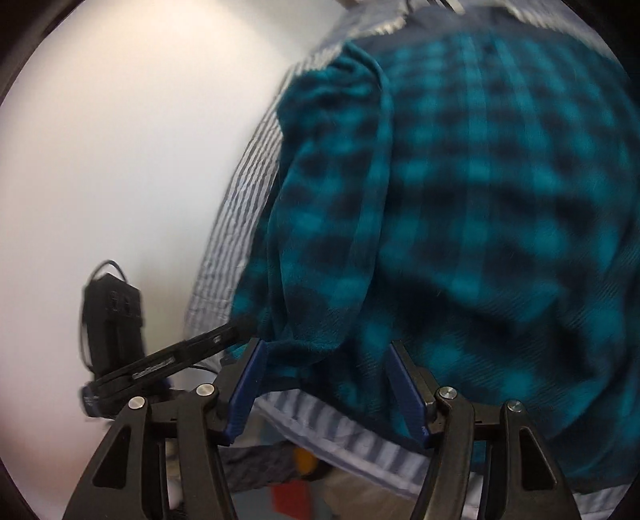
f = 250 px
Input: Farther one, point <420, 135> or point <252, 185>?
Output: Point <252, 185>
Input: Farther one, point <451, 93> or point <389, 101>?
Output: Point <389, 101>
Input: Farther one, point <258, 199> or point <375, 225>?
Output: Point <258, 199>
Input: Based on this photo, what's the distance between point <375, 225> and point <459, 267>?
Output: Around 2.9 in
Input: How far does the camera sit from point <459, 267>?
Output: Around 5.5 in
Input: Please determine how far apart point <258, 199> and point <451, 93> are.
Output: Around 11.6 in
